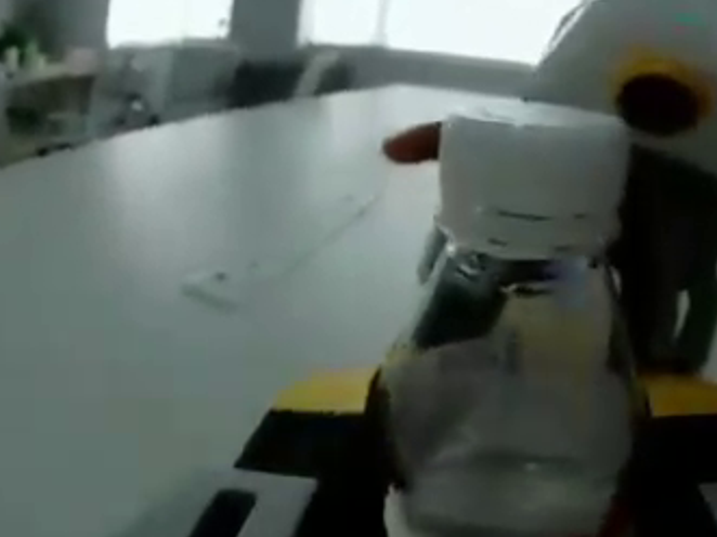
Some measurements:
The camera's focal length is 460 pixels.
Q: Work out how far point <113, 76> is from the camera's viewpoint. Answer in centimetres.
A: About 217.7 centimetres
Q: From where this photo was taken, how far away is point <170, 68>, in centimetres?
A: About 215.6 centimetres
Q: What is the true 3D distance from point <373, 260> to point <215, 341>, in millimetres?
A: About 173 millimetres
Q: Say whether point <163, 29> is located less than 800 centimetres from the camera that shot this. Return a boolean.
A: True
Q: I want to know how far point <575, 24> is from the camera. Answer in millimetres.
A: About 93 millimetres
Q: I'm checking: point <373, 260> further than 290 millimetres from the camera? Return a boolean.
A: True
